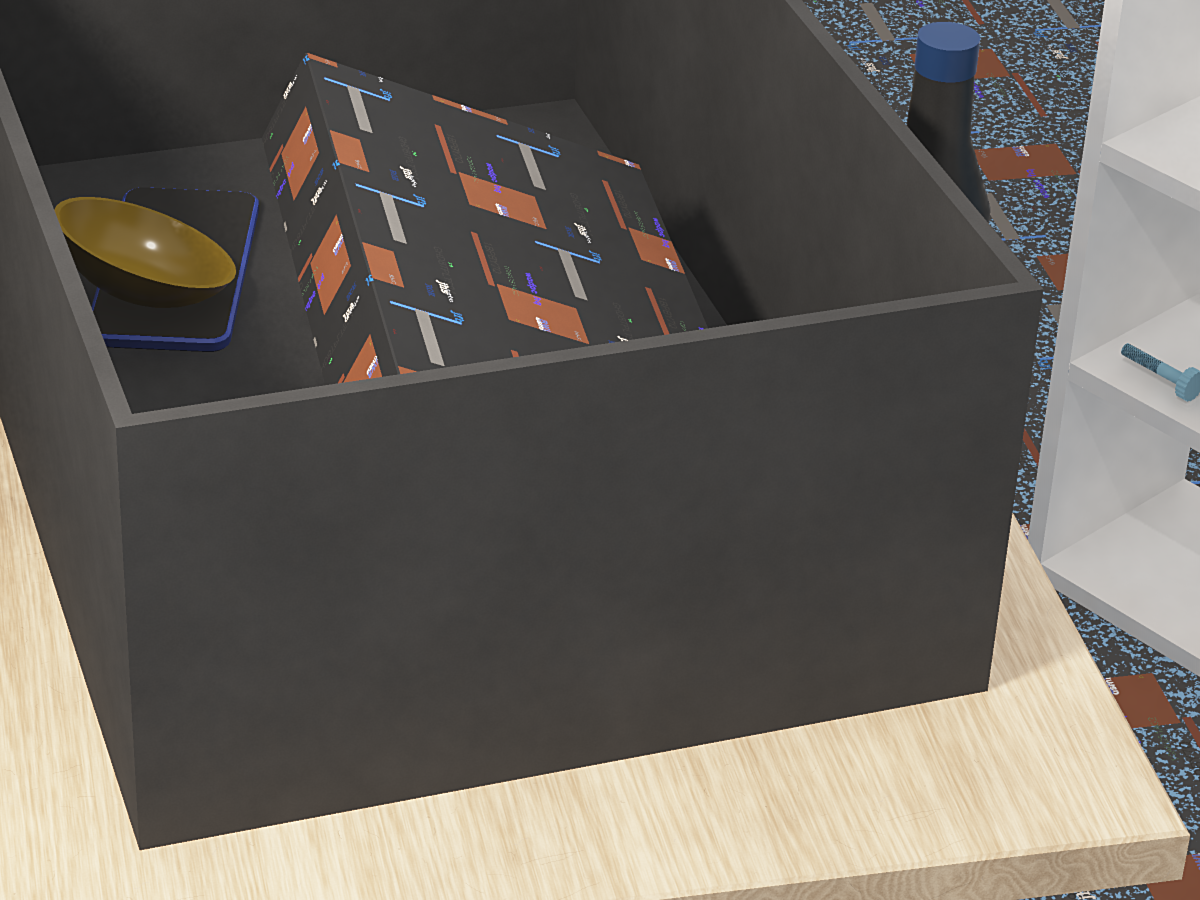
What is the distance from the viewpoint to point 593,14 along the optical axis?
188.2 centimetres

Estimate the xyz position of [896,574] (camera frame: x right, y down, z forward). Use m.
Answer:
(0.133, 0.056, 1.430)

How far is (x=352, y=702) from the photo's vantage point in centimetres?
136.9

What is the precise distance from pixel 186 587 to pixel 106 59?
0.60 m

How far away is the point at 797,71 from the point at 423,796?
0.42 meters

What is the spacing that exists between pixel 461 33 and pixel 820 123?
15.42 inches

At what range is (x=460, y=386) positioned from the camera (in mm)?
1294

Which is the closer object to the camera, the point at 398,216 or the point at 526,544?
the point at 526,544

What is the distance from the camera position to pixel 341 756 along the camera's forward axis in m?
1.38

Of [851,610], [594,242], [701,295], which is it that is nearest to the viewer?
[851,610]

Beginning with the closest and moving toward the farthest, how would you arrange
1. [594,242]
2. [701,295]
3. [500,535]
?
[500,535]
[594,242]
[701,295]

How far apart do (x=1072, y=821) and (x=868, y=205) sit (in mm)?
309

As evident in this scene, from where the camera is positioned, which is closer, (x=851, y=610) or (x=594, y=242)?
(x=851, y=610)

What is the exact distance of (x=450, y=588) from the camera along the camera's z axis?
1.35m

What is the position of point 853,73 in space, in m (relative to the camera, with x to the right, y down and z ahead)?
(0.121, -0.179, 1.520)

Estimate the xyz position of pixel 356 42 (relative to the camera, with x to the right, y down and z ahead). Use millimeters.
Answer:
(-143, -239, 1873)

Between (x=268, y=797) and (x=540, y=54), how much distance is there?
2.196ft

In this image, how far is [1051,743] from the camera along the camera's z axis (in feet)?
4.79

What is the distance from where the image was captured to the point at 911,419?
1382mm

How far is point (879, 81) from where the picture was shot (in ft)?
12.25

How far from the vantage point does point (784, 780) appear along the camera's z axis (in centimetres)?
143.1

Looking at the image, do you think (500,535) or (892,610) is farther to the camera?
(892,610)

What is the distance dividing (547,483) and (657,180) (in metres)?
0.51
